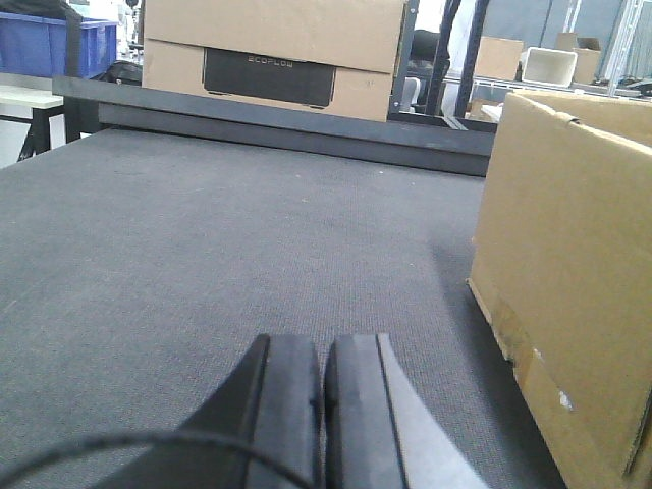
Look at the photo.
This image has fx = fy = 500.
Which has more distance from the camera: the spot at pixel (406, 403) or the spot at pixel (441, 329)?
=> spot at pixel (441, 329)
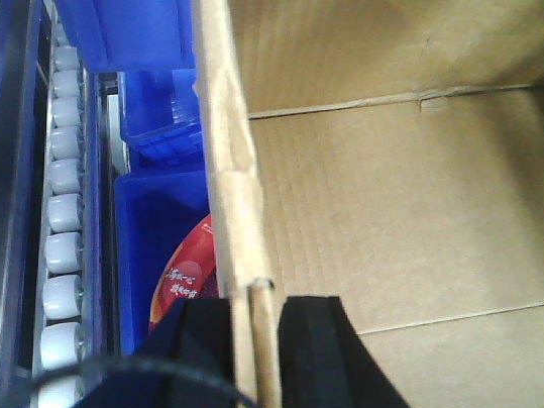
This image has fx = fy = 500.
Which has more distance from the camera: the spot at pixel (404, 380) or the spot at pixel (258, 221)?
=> spot at pixel (404, 380)
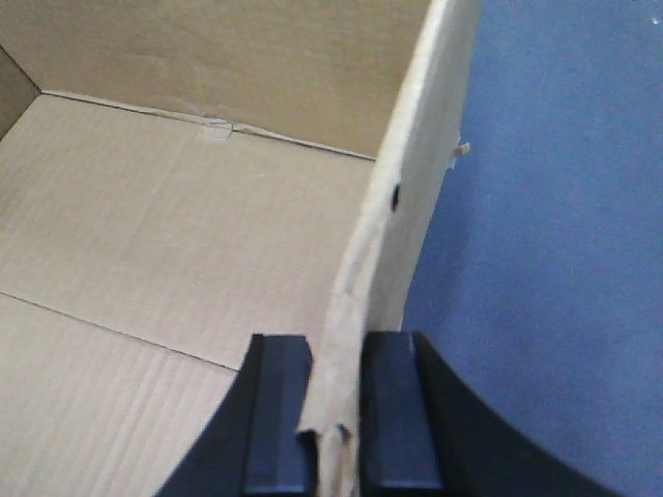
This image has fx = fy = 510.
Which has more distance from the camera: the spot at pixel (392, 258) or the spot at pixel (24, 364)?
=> spot at pixel (24, 364)
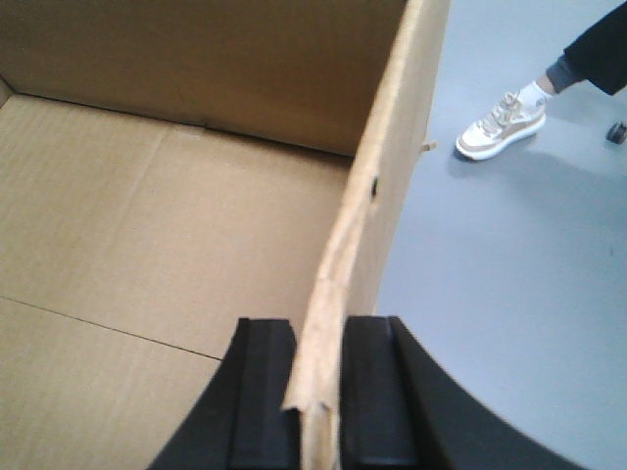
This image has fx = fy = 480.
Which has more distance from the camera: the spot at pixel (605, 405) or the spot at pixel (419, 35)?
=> spot at pixel (605, 405)
